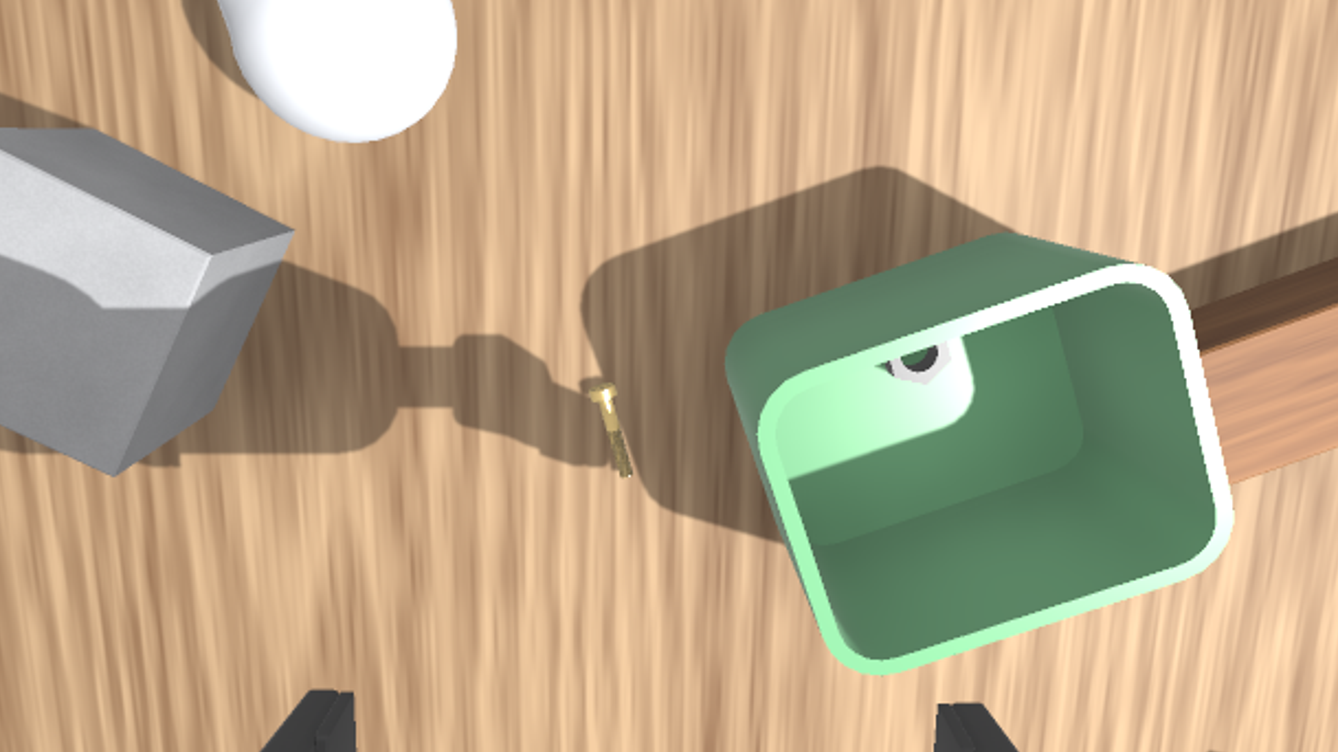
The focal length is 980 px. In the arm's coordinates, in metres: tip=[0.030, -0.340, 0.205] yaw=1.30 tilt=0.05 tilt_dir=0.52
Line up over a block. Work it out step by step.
Block: pixel (91, 289)
Where the gripper would land: (634, 509)
Offset right in the image ≈ -0.119 m
Offset up in the image ≈ 0.071 m
Image right, in the arm's axes = (cos(yaw), sin(yaw)) = (cos(1.30), sin(1.30)) = (0.267, 0.964)
Image up, in the arm's axes = (-sin(yaw), cos(yaw)) = (-0.964, 0.267)
Move = offset right * image right + offset up * image up = -0.119 * (0.267, 0.964) + 0.071 * (-0.964, 0.267) = (-0.100, -0.096) m
New position = tip + move = (0.030, -0.340) + (-0.100, -0.096) = (-0.070, -0.436) m
Distance to move = sqrt((-0.100)^2 + (-0.096)^2) = 0.139 m
Lined up to begin with (within 0.02 m)? 0.139 >= 0.02, so no
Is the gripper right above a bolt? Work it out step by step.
Bolt: pixel (611, 425)
Where the gripper would land: (634, 509)
Offset right in the image ≈ -0.007 m
Offset up in the image ≈ 0.026 m
Image right, in the arm's axes = (cos(yaw), sin(yaw)) = (cos(1.30), sin(1.30)) = (0.267, 0.964)
Image up, in the arm's axes = (-sin(yaw), cos(yaw)) = (-0.964, 0.267)
Move = offset right * image right + offset up * image up = -0.007 * (0.267, 0.964) + 0.026 * (-0.964, 0.267) = (-0.027, 0.000) m
New position = tip + move = (0.030, -0.340) + (-0.027, 0.000) = (0.003, -0.340) m
Distance to move = sqrt((-0.027)^2 + 0.000^2) = 0.027 m
Lined up (within 0.02 m)? 0.027 >= 0.02, so no
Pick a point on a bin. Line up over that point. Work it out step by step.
Bin: pixel (987, 451)
Where the gripper would land: (634, 509)
Offset right in the image ≈ 0.101 m
Offset up in the image ≈ 0.019 m
Image right, in the arm's axes = (cos(yaw), sin(yaw)) = (cos(1.30), sin(1.30)) = (0.267, 0.964)
Image up, in the arm's axes = (-sin(yaw), cos(yaw)) = (-0.964, 0.267)
Move = offset right * image right + offset up * image up = 0.101 * (0.267, 0.964) + 0.019 * (-0.964, 0.267) = (0.009, 0.102) m
New position = tip + move = (0.030, -0.340) + (0.009, 0.102) = (0.039, -0.238) m
Distance to move = sqrt(0.009^2 + 0.102^2) = 0.102 m
Lined up to begin with (within 0.02 m)? 0.102 >= 0.02, so no
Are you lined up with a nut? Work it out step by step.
Nut: pixel (923, 368)
Where the gripper would land: (634, 509)
Offset right in the image ≈ 0.078 m
Offset up in the image ≈ 0.044 m
Image right, in the arm's axes = (cos(yaw), sin(yaw)) = (cos(1.30), sin(1.30)) = (0.267, 0.964)
Image up, in the arm's axes = (-sin(yaw), cos(yaw)) = (-0.964, 0.267)
Move = offset right * image right + offset up * image up = 0.078 * (0.267, 0.964) + 0.044 * (-0.964, 0.267) = (-0.022, 0.087) m
New position = tip + move = (0.030, -0.340) + (-0.022, 0.087) = (0.008, -0.253) m
Distance to move = sqrt((-0.022)^2 + 0.087^2) = 0.090 m
Lined up (within 0.02 m)? 0.090 >= 0.02, so no
